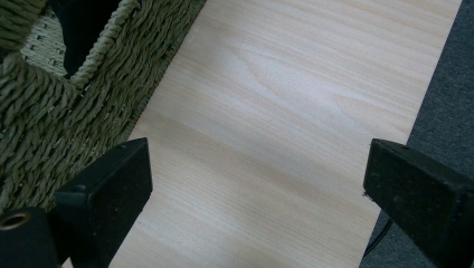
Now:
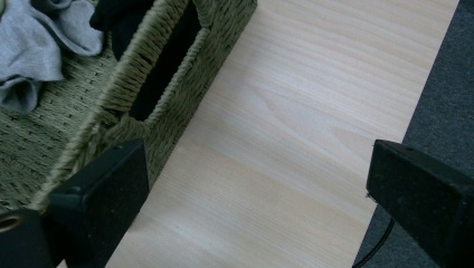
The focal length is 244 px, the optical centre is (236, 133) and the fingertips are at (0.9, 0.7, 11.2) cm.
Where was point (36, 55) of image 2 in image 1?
out of view
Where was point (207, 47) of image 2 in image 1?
out of view
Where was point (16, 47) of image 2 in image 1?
out of view
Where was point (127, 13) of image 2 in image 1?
out of view
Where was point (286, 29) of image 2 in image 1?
out of view
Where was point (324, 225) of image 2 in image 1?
[323, 215]
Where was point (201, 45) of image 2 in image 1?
out of view
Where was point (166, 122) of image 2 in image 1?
[109, 85]
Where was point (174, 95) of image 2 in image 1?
[115, 44]
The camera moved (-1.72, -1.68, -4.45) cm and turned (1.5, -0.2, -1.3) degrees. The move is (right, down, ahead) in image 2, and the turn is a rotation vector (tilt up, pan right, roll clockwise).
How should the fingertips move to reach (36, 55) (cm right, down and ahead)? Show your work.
Same point in image 1: out of view, so can't triangulate
Estimated depth ≈ 23.2 cm
Right of the camera ≈ -19.3 cm
Down from the camera ≈ -7.6 cm
From the fingertips = (right, down, depth) − fingertips = (-19.3, -7.6, 23.2) − (0.9, 0.7, 11.2) = (-20.2, -8.3, 12.0) cm
Between the fingers? no
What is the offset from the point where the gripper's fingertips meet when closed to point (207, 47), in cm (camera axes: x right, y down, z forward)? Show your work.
Same point in image 1: out of view, so can't triangulate
Estimated depth ≈ 18.5 cm
Right of the camera = (x − centre x) × depth / focal length = (207 − 236) × 18.5 / 244 = -2.2 cm
Down from the camera = (y − centre y) × depth / focal length = (47 − 133) × 18.5 / 244 = -6.5 cm
From the fingertips = (right, down, depth) − fingertips = (-2.2, -6.5, 18.5) − (0.9, 0.7, 11.2) = (-3.1, -7.2, 7.3) cm
Between the fingers? no
